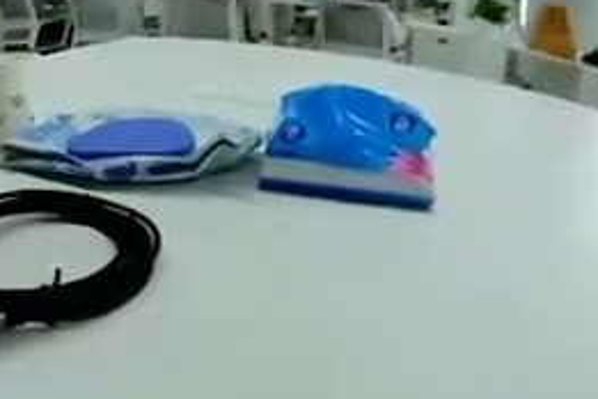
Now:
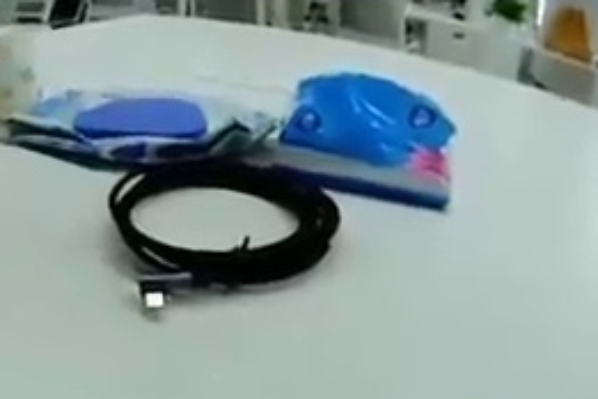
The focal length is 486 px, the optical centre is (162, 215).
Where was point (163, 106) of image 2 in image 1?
[153, 126]
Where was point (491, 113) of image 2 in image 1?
[476, 115]
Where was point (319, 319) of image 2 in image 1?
[311, 322]
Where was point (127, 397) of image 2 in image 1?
out of view
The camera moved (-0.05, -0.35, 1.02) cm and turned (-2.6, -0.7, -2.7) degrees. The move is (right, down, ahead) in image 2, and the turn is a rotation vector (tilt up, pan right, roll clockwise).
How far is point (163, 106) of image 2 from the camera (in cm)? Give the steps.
Match in image 1: (153, 126)
Lens distortion: small
Without the rotation = (153, 126) rotated by (2.6, 0.7, 2.7) degrees = (164, 103)
Parallax in y = 103 - 106 = -3 px, too small to triangulate
Depth ≈ 39.2 cm
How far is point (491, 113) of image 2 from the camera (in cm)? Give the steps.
Match in image 1: (476, 115)
Lens distortion: too large to triangulate
Depth ≈ 57.2 cm
